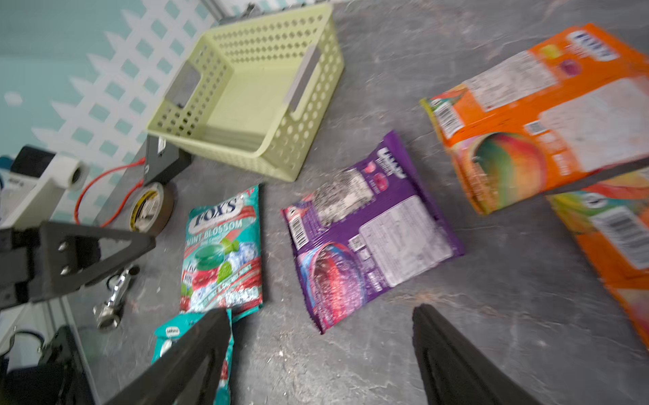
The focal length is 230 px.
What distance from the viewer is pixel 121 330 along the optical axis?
35.9 cm

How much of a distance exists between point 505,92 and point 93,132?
77.9 cm

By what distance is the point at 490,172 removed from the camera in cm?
20.5

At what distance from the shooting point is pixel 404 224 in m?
0.216

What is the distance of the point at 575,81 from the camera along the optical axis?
0.202 m

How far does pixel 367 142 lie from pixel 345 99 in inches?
3.22

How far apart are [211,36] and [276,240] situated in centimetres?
38.0

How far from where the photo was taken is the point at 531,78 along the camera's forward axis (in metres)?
0.216

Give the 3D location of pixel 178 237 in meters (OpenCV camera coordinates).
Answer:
(-0.247, 0.055, 0.380)

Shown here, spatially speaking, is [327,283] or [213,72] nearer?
[327,283]

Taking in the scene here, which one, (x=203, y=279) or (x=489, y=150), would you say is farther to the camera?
(x=203, y=279)

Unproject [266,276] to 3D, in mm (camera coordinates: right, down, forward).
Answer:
(-73, 86, 288)

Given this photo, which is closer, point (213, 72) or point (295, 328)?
point (295, 328)

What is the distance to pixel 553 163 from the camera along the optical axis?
0.189 m

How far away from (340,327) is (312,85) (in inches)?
10.34

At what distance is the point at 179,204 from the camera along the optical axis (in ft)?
1.338

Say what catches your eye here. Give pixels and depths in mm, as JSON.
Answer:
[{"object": "pale yellow-green perforated plastic basket", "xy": [302, 133], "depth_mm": 292}]

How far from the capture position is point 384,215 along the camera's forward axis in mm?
224
